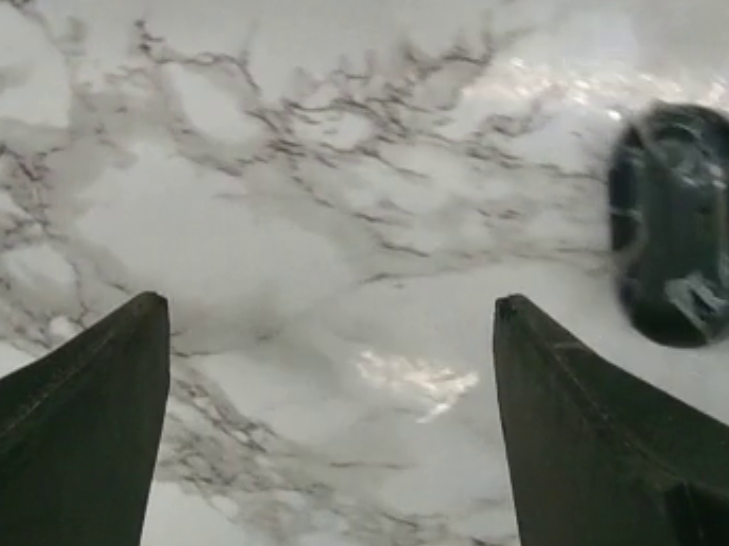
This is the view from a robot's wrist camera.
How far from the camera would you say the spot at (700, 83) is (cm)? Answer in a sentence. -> The spot at (700, 83) is at a depth of 23.7 cm.
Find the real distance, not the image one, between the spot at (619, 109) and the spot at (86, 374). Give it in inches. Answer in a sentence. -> The direct distance between the spot at (619, 109) and the spot at (86, 374) works out to 7.5 in.
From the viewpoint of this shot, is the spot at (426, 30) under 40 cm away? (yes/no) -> Yes.
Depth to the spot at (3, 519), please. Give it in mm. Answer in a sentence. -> In camera coordinates, the spot at (3, 519) has a depth of 83 mm.
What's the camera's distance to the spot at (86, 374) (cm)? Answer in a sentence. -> Relative to the camera, the spot at (86, 374) sits at a depth of 10.6 cm.
